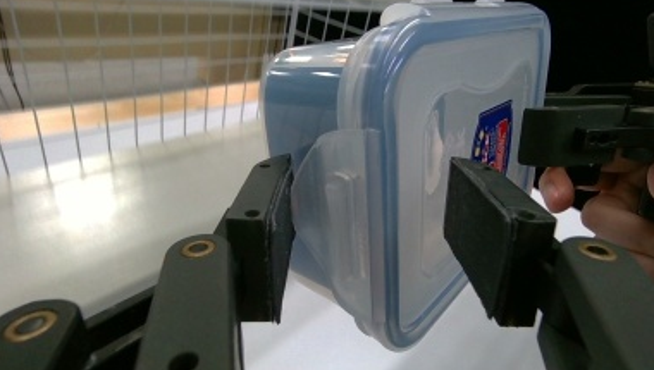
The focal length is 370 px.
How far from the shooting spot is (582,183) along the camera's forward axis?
20.0cm

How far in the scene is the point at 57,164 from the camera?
317mm

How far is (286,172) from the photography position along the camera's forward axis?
0.10 metres

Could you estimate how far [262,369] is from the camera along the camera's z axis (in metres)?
0.23

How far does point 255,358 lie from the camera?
0.23 metres

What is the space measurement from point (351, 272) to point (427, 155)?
0.04 metres

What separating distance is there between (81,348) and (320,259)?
6.9 cm

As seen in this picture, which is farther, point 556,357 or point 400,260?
point 400,260

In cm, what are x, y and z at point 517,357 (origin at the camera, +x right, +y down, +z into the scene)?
(14.1, 12.8, 27.4)

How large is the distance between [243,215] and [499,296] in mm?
55

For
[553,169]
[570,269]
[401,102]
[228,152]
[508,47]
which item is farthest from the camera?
[228,152]

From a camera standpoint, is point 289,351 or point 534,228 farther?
point 289,351

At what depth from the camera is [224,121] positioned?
1.493ft

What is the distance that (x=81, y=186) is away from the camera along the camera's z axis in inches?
11.86

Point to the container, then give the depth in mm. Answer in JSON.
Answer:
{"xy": [417, 129], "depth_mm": 100}

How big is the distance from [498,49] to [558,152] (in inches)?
1.94

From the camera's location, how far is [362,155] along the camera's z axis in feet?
0.31

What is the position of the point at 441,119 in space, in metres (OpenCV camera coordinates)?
(0.035, -0.020, 0.113)
